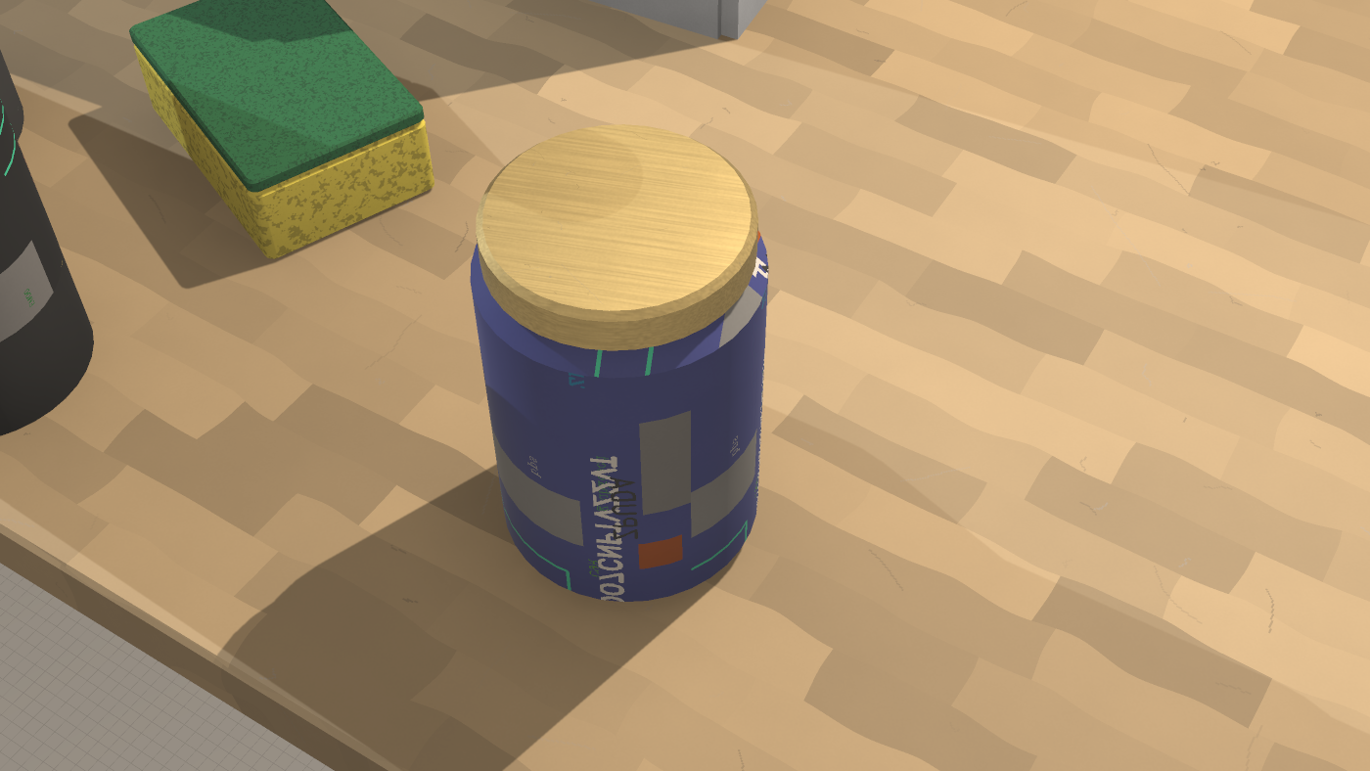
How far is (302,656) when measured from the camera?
0.52 metres

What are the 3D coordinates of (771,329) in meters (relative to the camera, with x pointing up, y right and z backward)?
(0.020, 0.031, -0.604)

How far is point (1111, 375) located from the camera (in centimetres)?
58.9

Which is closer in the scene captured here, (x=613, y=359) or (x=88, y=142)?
(x=613, y=359)

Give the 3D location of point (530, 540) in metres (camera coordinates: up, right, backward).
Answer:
(-0.048, -0.047, -0.519)

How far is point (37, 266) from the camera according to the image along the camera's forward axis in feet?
1.80

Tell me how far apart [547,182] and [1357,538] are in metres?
0.29

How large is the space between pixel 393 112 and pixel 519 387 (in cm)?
19.9

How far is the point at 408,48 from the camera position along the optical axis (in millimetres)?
709

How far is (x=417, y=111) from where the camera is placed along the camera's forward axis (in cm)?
62.1

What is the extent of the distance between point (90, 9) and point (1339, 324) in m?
0.52

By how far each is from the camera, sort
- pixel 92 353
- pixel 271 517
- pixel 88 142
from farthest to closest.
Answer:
pixel 88 142
pixel 92 353
pixel 271 517

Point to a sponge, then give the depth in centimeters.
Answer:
[285, 114], 62.0 centimeters

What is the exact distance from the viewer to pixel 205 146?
62.9 cm

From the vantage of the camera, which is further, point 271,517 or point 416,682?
point 271,517

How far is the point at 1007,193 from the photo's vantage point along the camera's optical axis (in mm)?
649

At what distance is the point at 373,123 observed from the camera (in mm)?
616

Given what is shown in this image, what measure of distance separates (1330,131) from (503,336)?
1.269 feet
